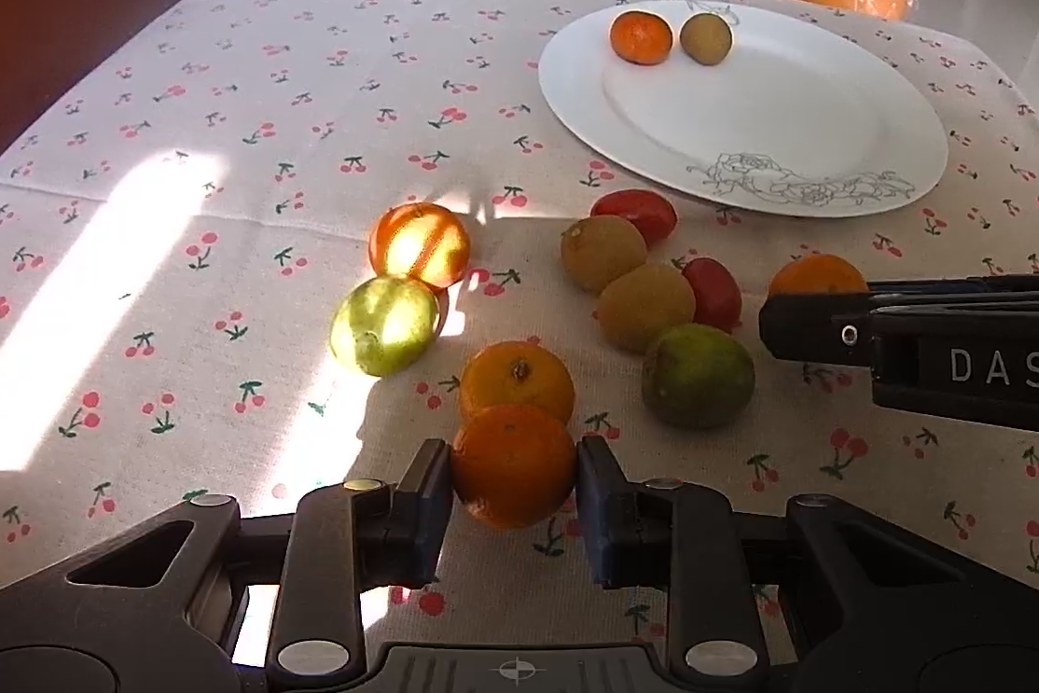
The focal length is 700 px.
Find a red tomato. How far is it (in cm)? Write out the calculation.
Pixel: (650, 212)
Opposite edges: (607, 194), (673, 230)
Span in the image = √((673 − 607)² + (230 − 194)²) = 75 px
Actual span ≈ 2.7 cm
Depth = focal length × actual span / span in the image = 700 × 2.7 / 75 = 25.2 cm
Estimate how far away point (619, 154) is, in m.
0.276
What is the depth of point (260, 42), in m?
0.369
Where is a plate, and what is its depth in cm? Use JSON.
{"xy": [800, 123], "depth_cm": 31.5}
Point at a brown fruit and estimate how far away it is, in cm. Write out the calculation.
Pixel: (603, 245)
Opposite edges: (566, 272), (633, 227)
Span in the image = √((633 − 566)² + (272 − 227)²) = 81 px
Actual span ≈ 2.7 cm
Depth = focal length × actual span / span in the image = 700 × 2.7 / 81 = 23.3 cm
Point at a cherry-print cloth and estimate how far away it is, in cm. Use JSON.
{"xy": [101, 342], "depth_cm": 21.2}
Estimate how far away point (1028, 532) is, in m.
0.168
